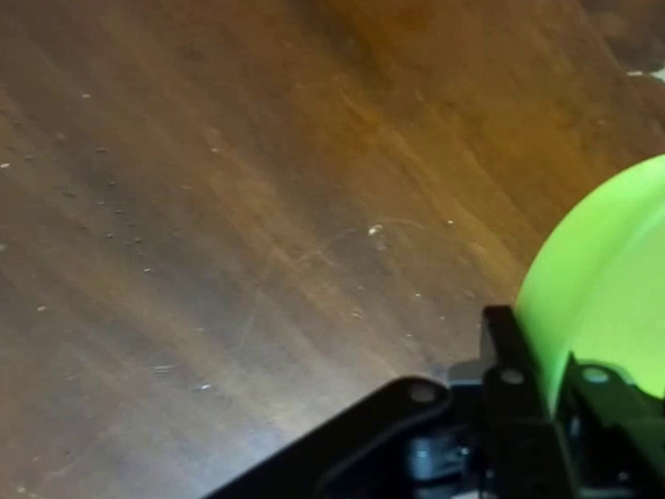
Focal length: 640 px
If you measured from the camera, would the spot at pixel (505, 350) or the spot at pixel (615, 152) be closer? The spot at pixel (505, 350).
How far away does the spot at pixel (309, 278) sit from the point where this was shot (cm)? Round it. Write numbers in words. Twenty-six centimetres.
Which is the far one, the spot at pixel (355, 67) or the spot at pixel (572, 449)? The spot at pixel (355, 67).
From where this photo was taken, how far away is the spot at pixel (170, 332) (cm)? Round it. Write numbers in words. Twenty-seven centimetres.
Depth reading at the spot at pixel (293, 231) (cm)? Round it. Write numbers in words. Twenty-five centimetres.
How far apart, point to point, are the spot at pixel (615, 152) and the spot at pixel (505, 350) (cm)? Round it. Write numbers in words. Fourteen centimetres.
